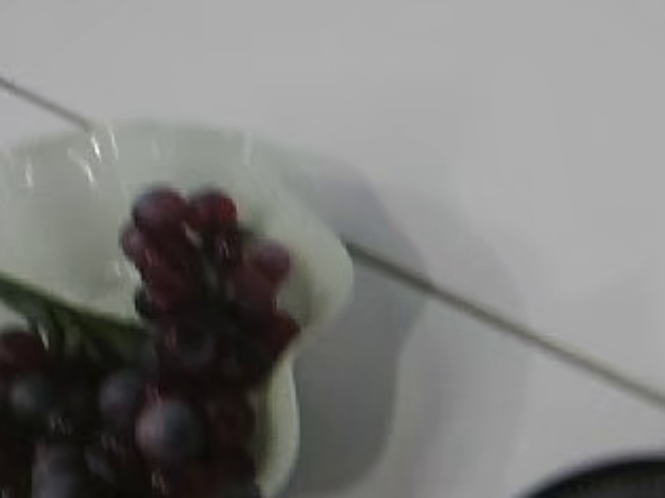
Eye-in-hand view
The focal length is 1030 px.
Q: Verify: the point at 376,121 has smaller depth from the camera than the point at 157,288.
A: no
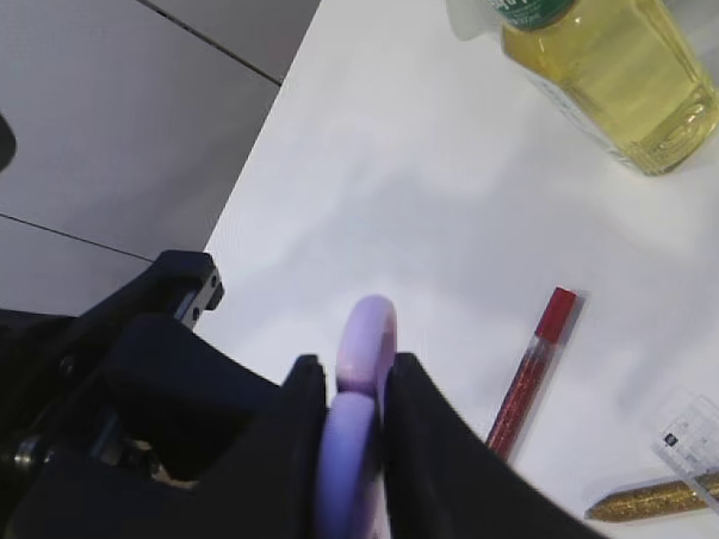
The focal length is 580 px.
Q: Verify: the point at 473,519 has smaller depth from the camera than the point at 353,149.
A: yes
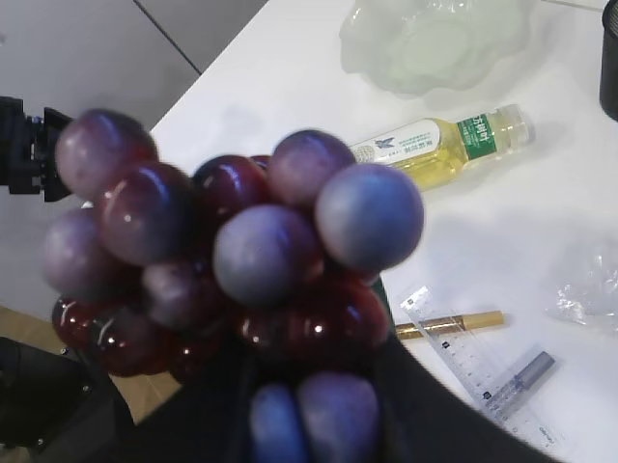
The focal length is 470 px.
Q: Verify: the point at 467,333 has smaller depth from the camera than the point at 115,347.
A: no
